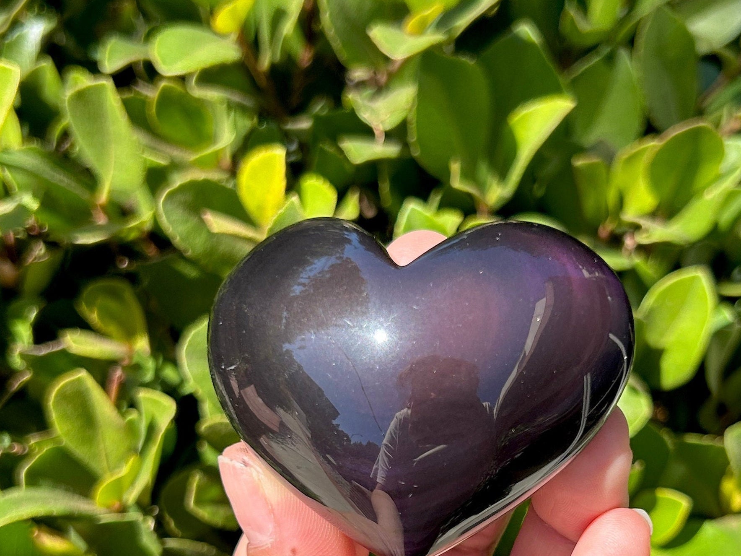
A ruler laid along the polished obsidian heart would read about 3 inches.
The distance between the lens and the polished obsidian heart is 9 inches.
The real-world width of the polished obsidian heart is close to 2 inches.
